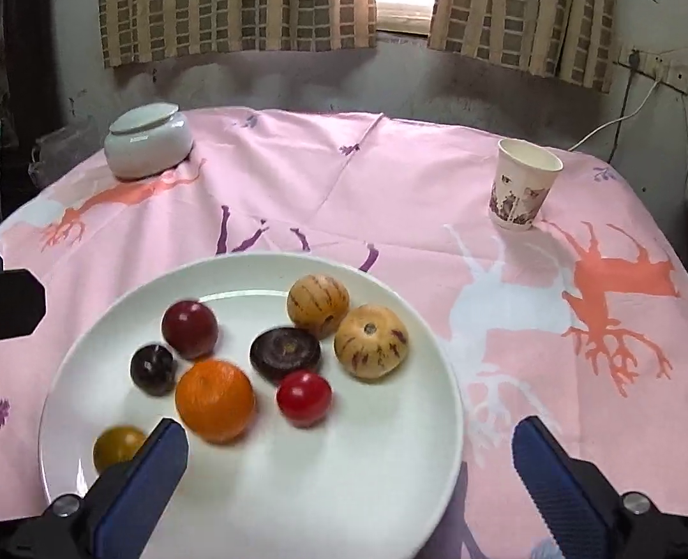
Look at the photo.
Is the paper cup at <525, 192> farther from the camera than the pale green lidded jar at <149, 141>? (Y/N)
N.
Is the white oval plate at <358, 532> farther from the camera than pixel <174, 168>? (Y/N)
N.
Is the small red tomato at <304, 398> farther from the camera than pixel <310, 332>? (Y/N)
N.
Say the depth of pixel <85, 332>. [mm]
Close to 233 millimetres.
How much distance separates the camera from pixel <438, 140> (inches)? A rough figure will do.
Depth: 22 inches.
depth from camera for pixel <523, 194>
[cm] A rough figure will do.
Somewhere near 36 centimetres.
